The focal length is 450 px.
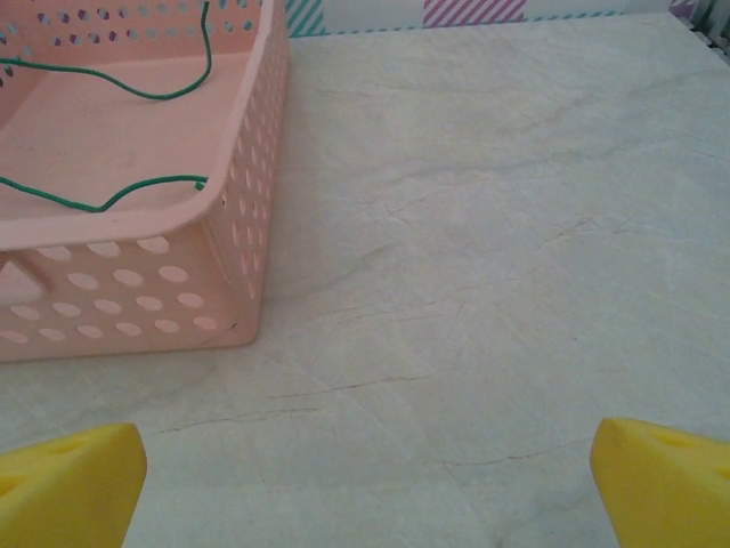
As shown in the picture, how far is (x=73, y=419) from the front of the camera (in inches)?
6.73

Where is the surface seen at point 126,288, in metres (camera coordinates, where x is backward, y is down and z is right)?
(-0.140, 0.004, -0.074)

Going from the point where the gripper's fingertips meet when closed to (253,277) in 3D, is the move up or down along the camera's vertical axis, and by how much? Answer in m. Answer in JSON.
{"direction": "up", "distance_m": 0.034}

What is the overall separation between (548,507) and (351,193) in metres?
0.169

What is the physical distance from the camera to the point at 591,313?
18.7 cm

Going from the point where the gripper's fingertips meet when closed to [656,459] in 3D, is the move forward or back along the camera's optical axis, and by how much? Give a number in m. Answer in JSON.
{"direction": "back", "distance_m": 0.018}

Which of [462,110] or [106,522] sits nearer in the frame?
[106,522]

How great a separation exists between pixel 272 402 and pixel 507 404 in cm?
8.8

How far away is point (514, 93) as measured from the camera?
29.8 cm

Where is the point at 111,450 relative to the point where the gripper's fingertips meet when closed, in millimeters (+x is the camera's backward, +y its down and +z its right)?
(9, -2, -49)

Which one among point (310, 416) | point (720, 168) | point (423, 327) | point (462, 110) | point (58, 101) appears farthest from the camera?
point (58, 101)

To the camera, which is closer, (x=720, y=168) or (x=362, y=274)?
(x=362, y=274)

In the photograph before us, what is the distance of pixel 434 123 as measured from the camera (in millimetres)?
281

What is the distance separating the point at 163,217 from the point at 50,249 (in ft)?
0.124

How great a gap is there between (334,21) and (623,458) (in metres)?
0.409

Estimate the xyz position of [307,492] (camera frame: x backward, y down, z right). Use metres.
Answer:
(-0.149, 0.073, -0.018)

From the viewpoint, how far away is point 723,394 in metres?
0.162

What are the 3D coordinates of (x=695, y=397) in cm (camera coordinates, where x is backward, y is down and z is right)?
(-16.1, 4.4, 12.2)

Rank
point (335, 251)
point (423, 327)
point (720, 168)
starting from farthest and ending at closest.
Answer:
point (720, 168)
point (335, 251)
point (423, 327)

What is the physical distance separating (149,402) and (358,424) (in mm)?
82

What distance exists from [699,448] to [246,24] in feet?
1.205

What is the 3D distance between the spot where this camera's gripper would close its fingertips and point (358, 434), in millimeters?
71

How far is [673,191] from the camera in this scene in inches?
9.04

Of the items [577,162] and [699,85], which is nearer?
[577,162]

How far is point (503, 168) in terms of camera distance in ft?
0.818

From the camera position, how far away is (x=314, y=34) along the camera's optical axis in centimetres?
39.6

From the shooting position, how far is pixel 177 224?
0.116 metres
